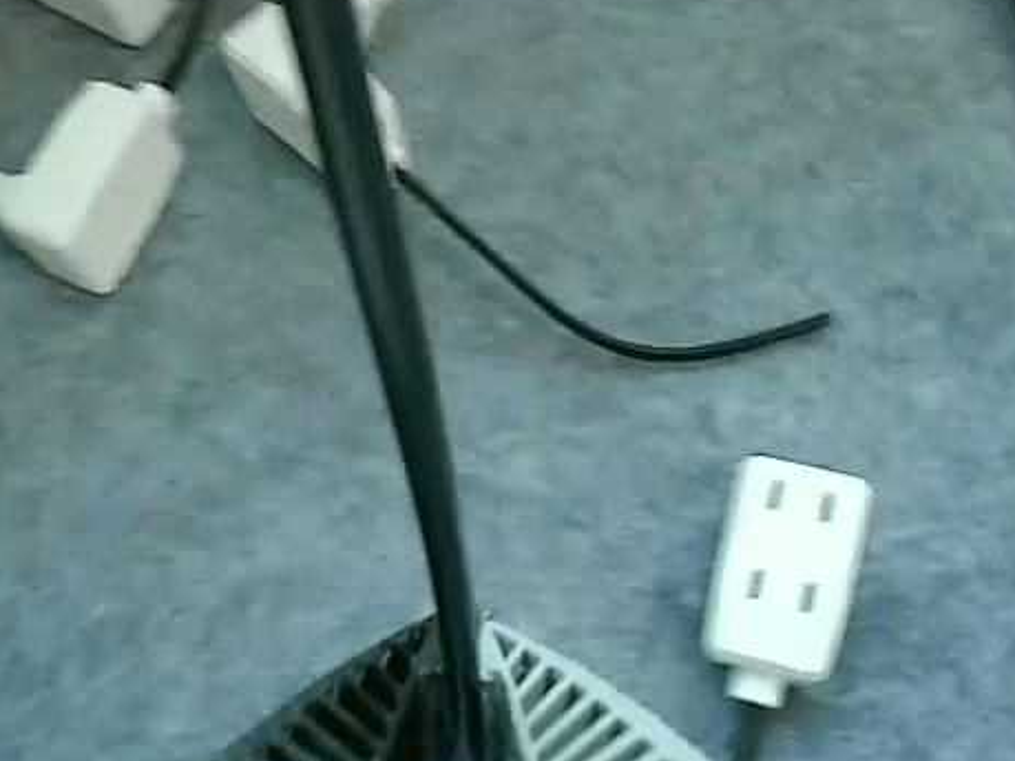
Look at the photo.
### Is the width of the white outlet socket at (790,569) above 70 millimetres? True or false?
False

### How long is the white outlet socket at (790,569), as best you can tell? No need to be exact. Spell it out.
Fifty-seven millimetres

